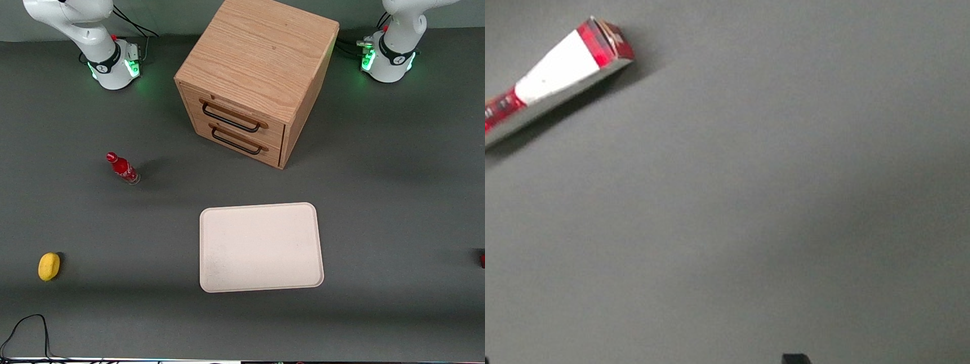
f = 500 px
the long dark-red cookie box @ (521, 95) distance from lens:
423mm
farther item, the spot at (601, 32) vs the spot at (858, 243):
The spot at (858, 243)
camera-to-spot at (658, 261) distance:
550mm
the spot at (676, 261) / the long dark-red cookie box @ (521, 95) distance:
241mm
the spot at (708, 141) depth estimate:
529mm
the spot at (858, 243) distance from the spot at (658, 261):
216mm
